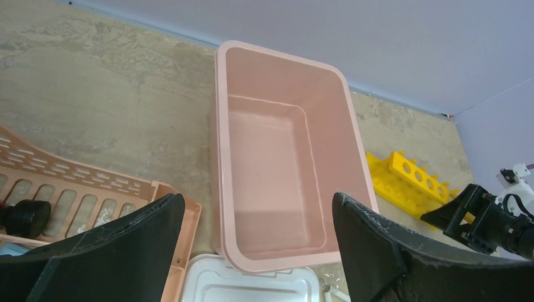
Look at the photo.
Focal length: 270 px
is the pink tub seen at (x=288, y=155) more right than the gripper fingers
yes

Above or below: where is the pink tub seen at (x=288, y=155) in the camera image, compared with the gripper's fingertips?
above

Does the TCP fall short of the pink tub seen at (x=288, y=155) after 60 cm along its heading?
no

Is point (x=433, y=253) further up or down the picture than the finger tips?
down

